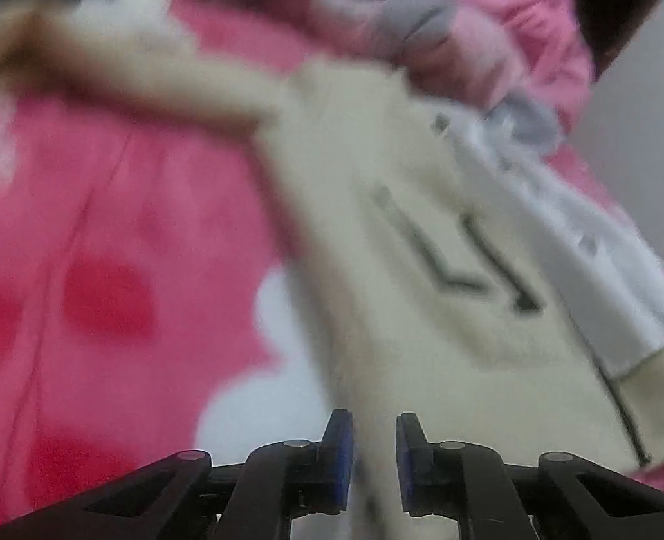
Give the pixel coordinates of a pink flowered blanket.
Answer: 51,304
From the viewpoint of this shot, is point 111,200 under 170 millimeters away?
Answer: No.
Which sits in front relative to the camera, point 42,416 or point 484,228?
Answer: The nearer one is point 42,416.
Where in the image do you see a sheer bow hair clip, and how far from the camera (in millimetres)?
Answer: No sheer bow hair clip in view, so I can't say.
